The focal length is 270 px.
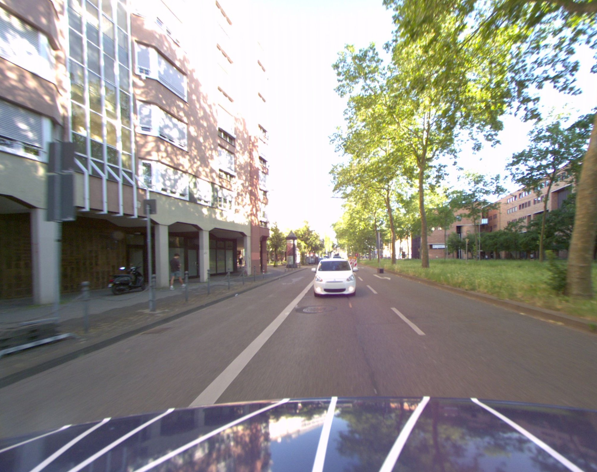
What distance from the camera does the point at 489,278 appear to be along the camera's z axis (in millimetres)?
10682

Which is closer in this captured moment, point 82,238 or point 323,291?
point 323,291

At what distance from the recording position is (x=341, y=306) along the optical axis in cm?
880

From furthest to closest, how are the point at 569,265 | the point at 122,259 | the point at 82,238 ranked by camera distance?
the point at 122,259
the point at 82,238
the point at 569,265

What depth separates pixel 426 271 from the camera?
1600cm

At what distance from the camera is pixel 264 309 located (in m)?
8.95

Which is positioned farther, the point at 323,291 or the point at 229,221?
the point at 229,221

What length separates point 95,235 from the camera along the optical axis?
14.1m

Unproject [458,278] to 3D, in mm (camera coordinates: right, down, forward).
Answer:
(7247, 1911, 11279)

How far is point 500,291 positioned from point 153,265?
1759cm

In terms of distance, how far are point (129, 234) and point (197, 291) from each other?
19.6 ft

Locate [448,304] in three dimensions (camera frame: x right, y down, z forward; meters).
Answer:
(4.96, 2.24, 8.19)

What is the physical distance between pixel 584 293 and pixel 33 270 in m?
18.2

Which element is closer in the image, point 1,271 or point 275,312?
point 275,312

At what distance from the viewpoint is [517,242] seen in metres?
41.2

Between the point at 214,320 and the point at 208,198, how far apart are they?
38.3ft

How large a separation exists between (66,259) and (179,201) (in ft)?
17.1

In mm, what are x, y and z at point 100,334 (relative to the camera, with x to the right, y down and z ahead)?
(-4213, 2174, 6377)

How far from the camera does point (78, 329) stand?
6.92m

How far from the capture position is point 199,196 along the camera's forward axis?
17.3m

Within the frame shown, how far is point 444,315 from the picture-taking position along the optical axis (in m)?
6.69

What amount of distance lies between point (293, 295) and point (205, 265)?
7336mm

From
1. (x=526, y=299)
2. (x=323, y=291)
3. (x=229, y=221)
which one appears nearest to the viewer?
(x=526, y=299)
